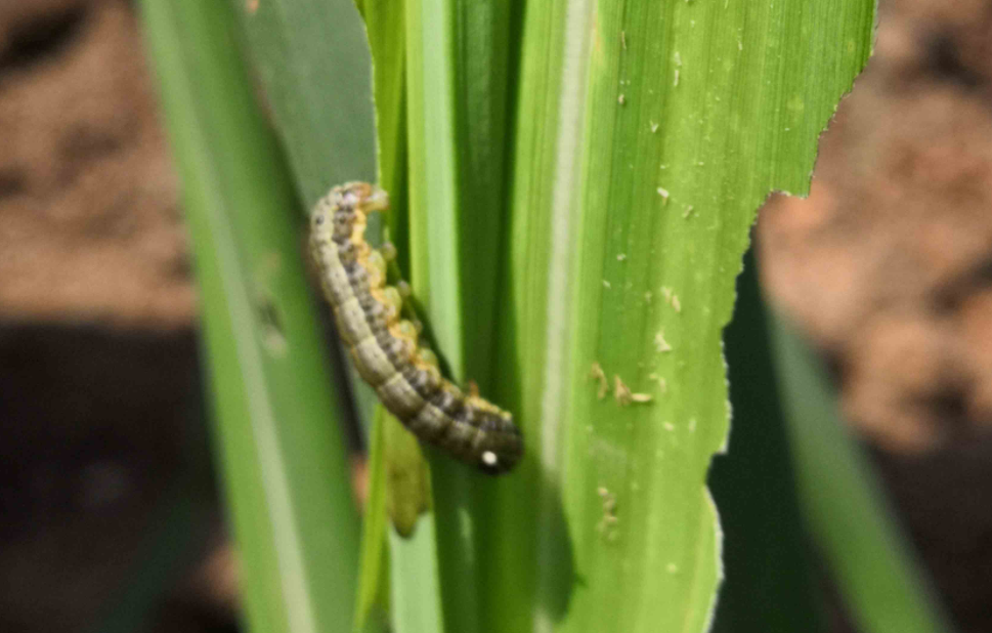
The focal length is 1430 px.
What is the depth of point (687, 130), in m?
0.11
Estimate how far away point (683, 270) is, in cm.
11.3
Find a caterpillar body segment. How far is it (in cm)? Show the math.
Position in the image: (398, 338)
Edges: (314, 207), (490, 473)
Apparent size = √((490 − 314)² + (473 − 207)²) = 319 px
Actual size ≈ 2.8 cm
Distance = focal length × actual size ÷ apparent size = 1430 × 2.8 ÷ 319 = 12.6 cm
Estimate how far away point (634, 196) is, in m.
0.11
